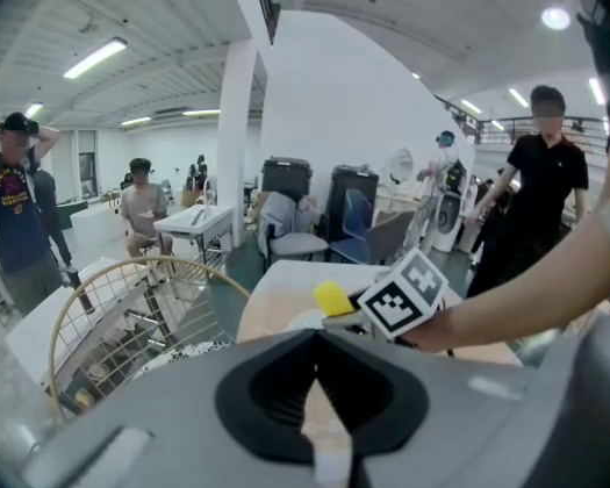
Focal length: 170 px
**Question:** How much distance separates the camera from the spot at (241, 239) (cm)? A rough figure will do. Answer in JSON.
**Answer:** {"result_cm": 211}

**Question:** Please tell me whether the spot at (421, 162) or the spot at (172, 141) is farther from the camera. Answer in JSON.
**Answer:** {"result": "spot at (172, 141)"}

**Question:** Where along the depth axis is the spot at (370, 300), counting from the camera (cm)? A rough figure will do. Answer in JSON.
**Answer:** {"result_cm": 21}

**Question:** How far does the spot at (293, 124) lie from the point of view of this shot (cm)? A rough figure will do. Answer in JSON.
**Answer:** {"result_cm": 231}

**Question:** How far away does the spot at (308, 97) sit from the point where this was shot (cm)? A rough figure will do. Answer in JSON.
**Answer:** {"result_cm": 215}

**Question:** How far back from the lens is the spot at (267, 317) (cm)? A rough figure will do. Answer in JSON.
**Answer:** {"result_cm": 37}

